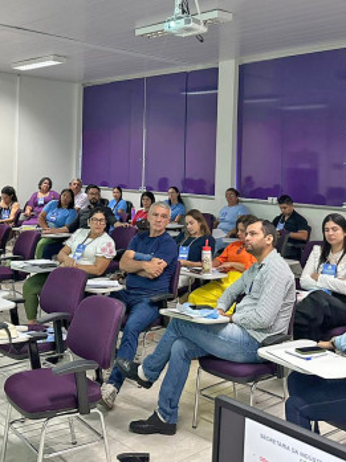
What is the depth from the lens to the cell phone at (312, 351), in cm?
292.6
